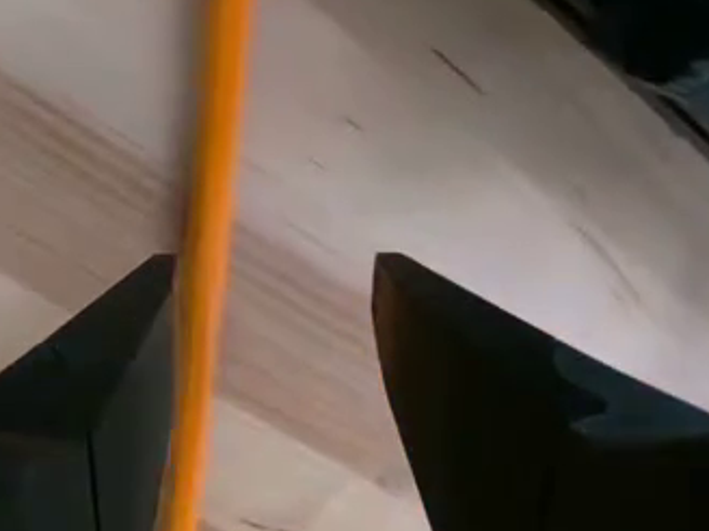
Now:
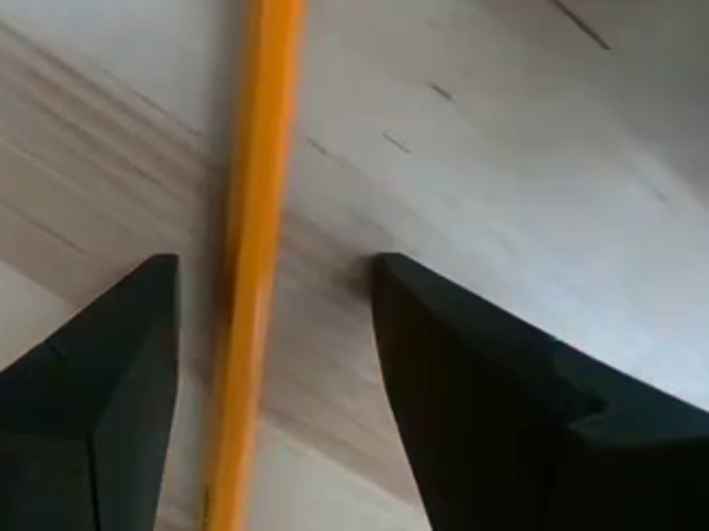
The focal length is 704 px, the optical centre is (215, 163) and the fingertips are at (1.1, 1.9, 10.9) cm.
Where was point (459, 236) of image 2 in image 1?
[370, 238]
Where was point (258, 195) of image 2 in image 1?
[213, 210]
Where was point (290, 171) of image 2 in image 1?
[237, 190]
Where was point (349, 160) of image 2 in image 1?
[281, 178]
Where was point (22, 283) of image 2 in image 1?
[10, 286]
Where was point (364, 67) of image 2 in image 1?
[292, 106]
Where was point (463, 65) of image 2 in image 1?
[371, 105]
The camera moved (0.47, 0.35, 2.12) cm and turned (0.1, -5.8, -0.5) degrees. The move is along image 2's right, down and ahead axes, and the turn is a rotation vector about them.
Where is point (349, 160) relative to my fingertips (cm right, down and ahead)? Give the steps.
Match in image 1: (281, 178)
Lens distortion: small
With the camera's turn undone = (281, 178) rotated by (-0.1, 5.8, 0.5) degrees = (354, 180)
Parallax in y = 180 − 160 = 20 px
Pixels from centre = 180 − 163 = 17 px
Depth = (focal length × move down − pixels from centre × move ahead) ÷ parallax = (704 × 0.35 − 17 × 2.12) ÷ 20 = (246.4 − 36.04) ÷ 20 = 210.36 ÷ 20 = 10.5 cm
Right of the camera = (x − centre x) × depth ÷ focal length = (349 − 215) × 10.5 ÷ 704 = 2.0 cm
Down from the camera = (y − centre y) × depth ÷ focal length = (160 − 163) × 10.5 ÷ 704 = 0.0 cm
Offset = (right, down, depth) − fingertips = (2.0, 0.0, 10.5) − (1.1, 1.9, 10.9) = (0.9, -1.9, -0.4) cm
Between the fingers? no
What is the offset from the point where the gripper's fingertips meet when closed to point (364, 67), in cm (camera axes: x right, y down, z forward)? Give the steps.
Match in image 1: (292, 106)
Lens distortion: small
With the camera's turn undone = (292, 106) rotated by (-0.1, 5.8, 0.5) degrees = (366, 107)
Parallax in y = 107 − 67 = 40 px
Pixels from centre = 107 − 163 = -56 px
Depth = (focal length × move down − pixels from centre × move ahead) ÷ parallax = (704 × 0.35 − (-56) × 2.12) ÷ 40 = (246.4 − (-118.72)) ÷ 40 = 365.12 ÷ 40 = 9.1 cm
Right of the camera = (x − centre x) × depth ÷ focal length = (364 − 215) × 9.1 ÷ 704 = 1.9 cm
Down from the camera = (y − centre y) × depth ÷ focal length = (67 − 163) × 9.1 ÷ 704 = -1.2 cm
Offset = (right, down, depth) − fingertips = (1.9, -1.2, 9.1) − (1.1, 1.9, 10.9) = (0.8, -3.1, -1.8) cm
Between the fingers? no
